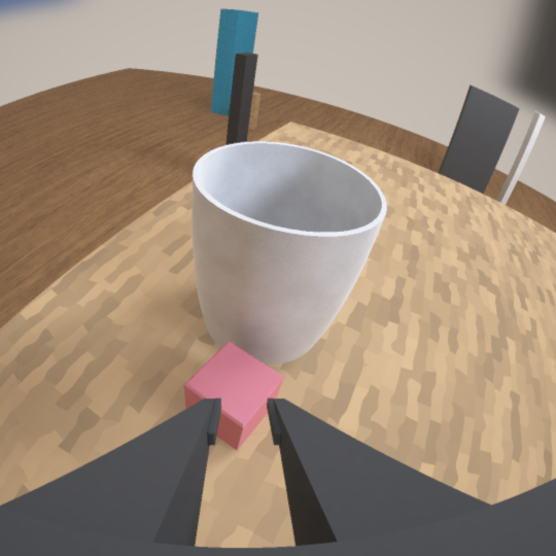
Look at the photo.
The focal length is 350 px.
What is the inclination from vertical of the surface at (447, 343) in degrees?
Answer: roughly 90 deg
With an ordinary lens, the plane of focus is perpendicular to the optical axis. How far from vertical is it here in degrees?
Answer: roughly 42 deg
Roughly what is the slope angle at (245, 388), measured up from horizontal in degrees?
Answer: roughly 0 deg
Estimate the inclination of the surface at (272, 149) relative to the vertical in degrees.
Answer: roughly 1 deg
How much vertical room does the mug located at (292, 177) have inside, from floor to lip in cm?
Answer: roughly 9.8cm
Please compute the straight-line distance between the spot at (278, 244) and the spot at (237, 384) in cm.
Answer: roughly 6.9cm
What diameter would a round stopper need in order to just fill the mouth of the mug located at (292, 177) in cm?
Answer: roughly 9.4cm
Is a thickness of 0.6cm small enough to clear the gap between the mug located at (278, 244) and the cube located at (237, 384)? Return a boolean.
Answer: true
